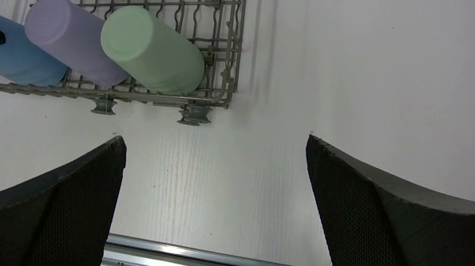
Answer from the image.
Q: To tap the light green cup on the edge farthest from the gripper, which edge should the gripper aim for, left or right as seen by the camera?
A: Left
Q: If you kept only the pixel columns with index above width / 2, would the light green cup still be visible?
A: No
